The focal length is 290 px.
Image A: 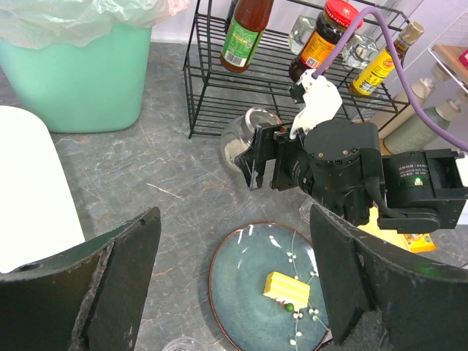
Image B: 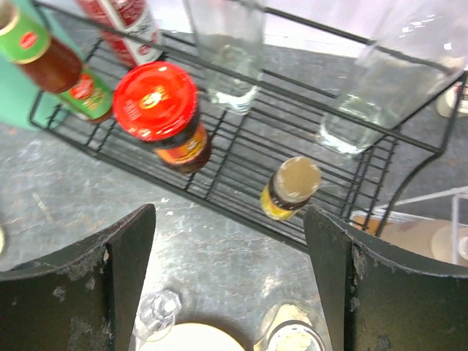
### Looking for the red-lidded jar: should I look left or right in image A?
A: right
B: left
A

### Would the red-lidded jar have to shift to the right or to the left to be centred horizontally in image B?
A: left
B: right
B

